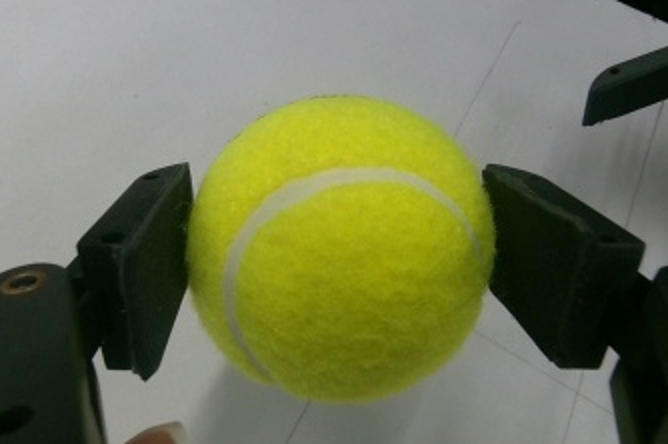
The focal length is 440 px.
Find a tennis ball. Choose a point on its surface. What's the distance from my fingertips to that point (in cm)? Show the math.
Where the fingertips would meet: at (327, 213), depth ≈ 10.8 cm
Tennis ball: at (341, 231), depth ≈ 7.8 cm
Ahead = object depth - fingertip depth = 7.8 - 10.8 = -3.0 cm
Right of the fingertips ≈ 0.1 cm
Down from the fingertips ≈ 0.4 cm
Straight-line distance = sqrt(ahead^2 + right^2 + down^2) = sqrt((-3.0)^2 + 0.1^2 + 0.4^2) = 3.0 cm
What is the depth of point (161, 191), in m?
0.094
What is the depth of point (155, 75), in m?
0.208
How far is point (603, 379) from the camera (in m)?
0.179
